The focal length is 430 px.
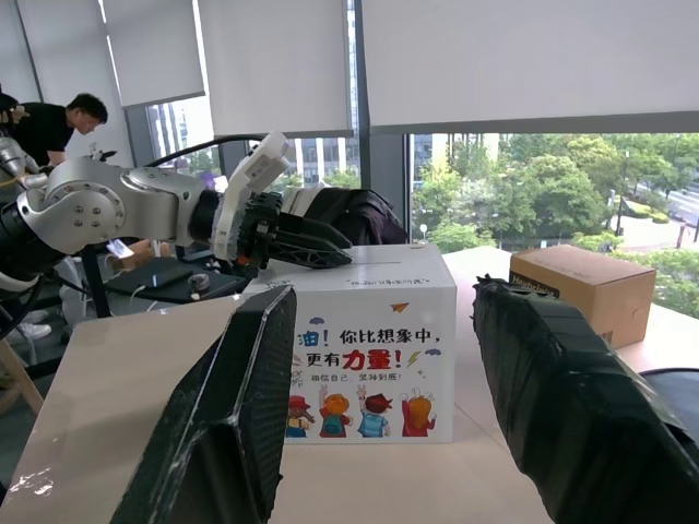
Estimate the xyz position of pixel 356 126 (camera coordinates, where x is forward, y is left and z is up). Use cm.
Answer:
(116.9, -4.8, 37.3)

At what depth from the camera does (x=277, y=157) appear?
0.321m

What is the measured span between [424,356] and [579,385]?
28.0 centimetres

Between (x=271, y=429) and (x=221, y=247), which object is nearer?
(x=271, y=429)

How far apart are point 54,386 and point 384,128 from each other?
0.882 metres

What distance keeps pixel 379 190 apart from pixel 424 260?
2.736 ft

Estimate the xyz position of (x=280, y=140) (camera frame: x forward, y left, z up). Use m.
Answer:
(0.321, 0.043, 0.092)

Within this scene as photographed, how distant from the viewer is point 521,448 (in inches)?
3.00

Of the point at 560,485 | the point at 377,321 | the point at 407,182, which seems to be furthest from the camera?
the point at 407,182

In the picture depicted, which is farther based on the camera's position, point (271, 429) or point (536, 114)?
point (536, 114)

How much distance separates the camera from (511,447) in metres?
0.080

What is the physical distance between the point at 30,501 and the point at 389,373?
0.295m

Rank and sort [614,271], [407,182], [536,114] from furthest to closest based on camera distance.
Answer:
[407,182] → [536,114] → [614,271]

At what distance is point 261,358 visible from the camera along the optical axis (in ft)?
0.239

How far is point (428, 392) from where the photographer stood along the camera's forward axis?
341 millimetres

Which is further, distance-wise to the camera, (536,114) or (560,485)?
(536,114)

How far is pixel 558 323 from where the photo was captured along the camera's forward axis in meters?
0.072

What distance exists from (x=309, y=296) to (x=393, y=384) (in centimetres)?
9.9

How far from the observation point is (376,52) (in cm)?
104.1

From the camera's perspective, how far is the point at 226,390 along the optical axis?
0.064m

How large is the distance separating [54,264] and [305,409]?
0.749 feet

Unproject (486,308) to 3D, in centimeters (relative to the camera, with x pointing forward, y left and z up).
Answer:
(9.3, -3.2, -1.0)

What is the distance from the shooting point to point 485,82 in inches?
32.99
